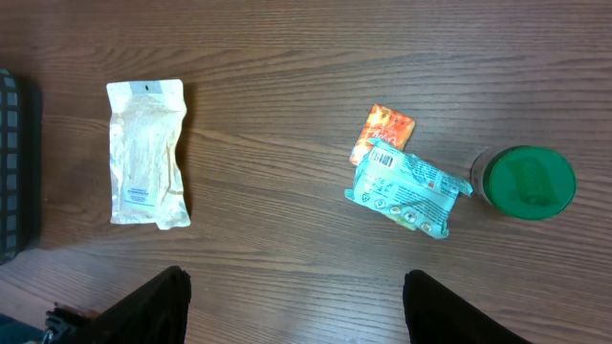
**Question:** For the barcode at (379, 157) to switch to the other side of the gripper, must it move right or left in the camera's view? Answer in JSON.
**Answer:** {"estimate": "left"}

**Question:** Does moving the barcode at (379, 157) rightward, as the camera sees it, eat into the gap between it and the green-lidded jar at (521, 176)? Answer in JSON.
**Answer:** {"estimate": "yes"}

**Question:** If you pull the green-lidded jar at (521, 176) toward the centre of the photo, on which side of it are you, left or right? Answer in JSON.
**Answer:** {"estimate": "left"}

